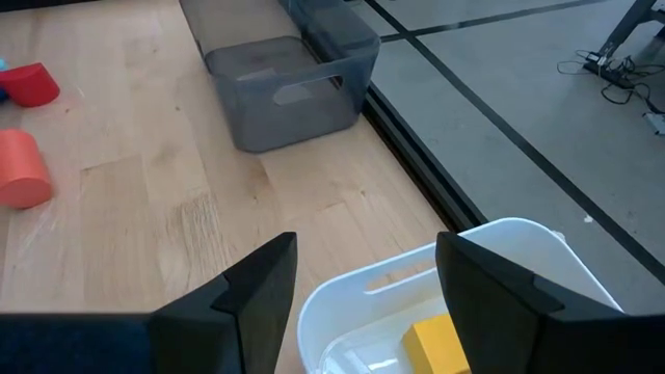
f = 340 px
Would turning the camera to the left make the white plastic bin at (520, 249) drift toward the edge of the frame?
Yes
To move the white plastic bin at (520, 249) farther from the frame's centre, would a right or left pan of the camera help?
Left
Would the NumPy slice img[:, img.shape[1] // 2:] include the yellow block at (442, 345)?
Yes
